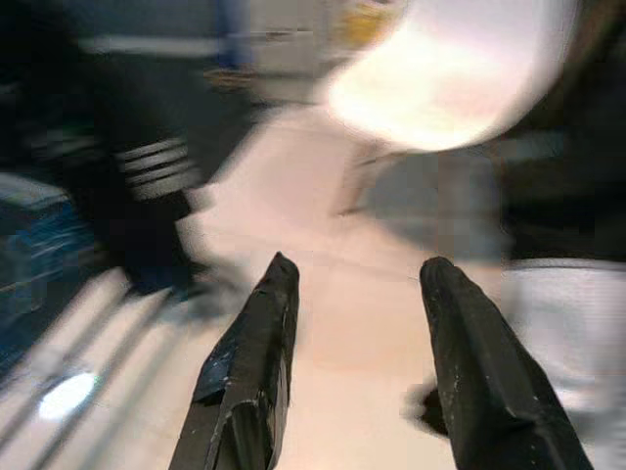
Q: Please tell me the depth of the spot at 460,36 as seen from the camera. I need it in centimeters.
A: About 90.5 cm.
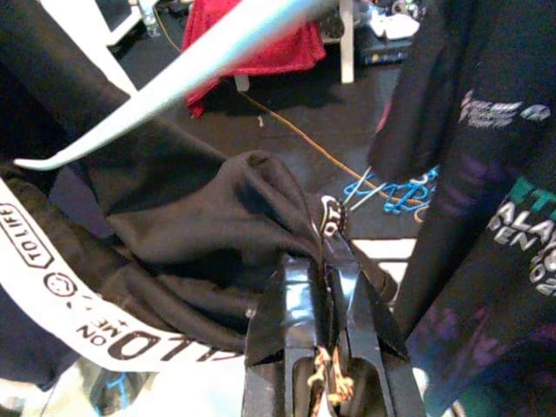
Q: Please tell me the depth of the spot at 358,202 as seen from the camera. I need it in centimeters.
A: About 98.2 cm.
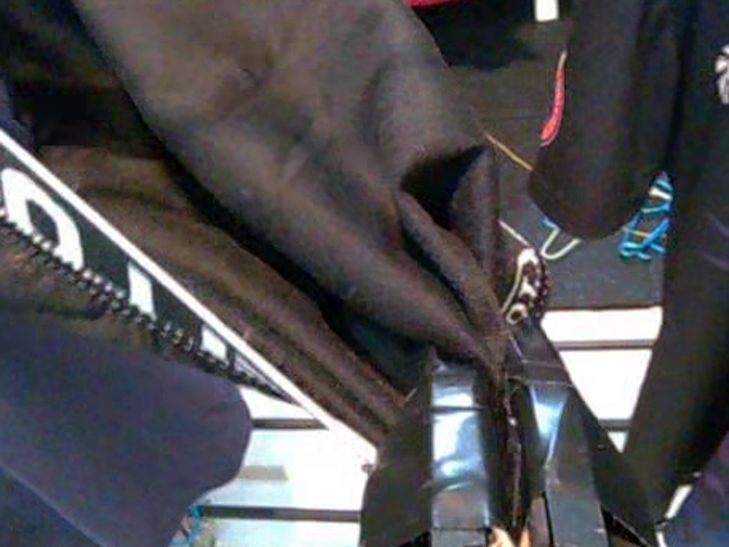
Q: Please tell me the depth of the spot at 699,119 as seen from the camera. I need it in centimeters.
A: About 36.0 cm.
